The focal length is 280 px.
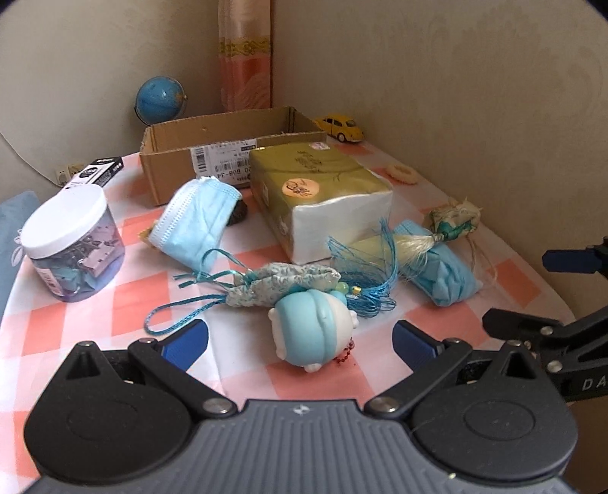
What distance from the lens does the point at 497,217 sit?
0.975 feet

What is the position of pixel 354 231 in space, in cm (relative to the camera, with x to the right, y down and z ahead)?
(4.6, -2.0, 24.0)

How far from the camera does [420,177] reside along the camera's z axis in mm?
391

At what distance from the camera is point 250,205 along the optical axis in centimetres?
31.1

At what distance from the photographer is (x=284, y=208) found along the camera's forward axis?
21.8cm

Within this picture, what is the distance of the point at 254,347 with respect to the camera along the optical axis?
0.596 ft

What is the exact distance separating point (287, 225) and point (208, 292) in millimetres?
83

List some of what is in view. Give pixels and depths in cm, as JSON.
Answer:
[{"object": "teal tasselled sachet", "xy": [281, 285], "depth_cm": 17.6}, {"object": "white lid", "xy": [63, 216], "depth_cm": 18.1}, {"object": "blue-and-white squishy toy", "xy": [314, 334], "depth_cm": 14.9}, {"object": "bench", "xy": [95, 315], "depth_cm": 19.1}, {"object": "open cardboard box", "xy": [228, 148], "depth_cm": 29.5}, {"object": "tissue pack", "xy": [323, 194], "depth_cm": 21.7}]

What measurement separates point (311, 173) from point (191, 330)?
0.561ft

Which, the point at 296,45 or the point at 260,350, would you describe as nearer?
the point at 260,350

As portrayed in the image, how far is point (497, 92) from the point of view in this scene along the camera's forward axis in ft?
0.775

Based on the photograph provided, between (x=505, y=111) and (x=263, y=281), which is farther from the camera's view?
(x=505, y=111)

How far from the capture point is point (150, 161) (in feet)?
0.871

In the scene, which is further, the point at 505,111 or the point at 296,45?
the point at 296,45

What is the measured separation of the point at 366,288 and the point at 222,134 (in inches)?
13.32

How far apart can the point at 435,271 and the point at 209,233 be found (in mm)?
184

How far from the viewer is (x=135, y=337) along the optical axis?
0.591 feet

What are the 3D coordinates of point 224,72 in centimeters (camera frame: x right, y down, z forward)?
(-26.1, -62.4, 79.8)
